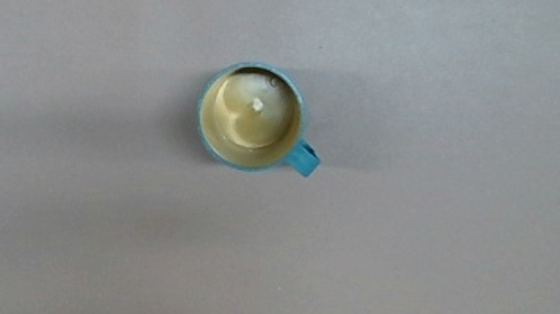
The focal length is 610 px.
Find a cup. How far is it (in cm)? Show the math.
Pixel: (254, 117)
Endpoints: (254, 169), (263, 67)
Apparent span = sqrt((263 - 254)^2 + (169 - 67)^2) = 102 px
Real span ≈ 9.1 cm
Distance from the camera = focal length * real span / apparent span = 610 * 9.1 / 102 = 54.4 cm
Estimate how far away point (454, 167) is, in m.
0.535
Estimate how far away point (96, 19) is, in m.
0.551
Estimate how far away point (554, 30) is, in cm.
50.9
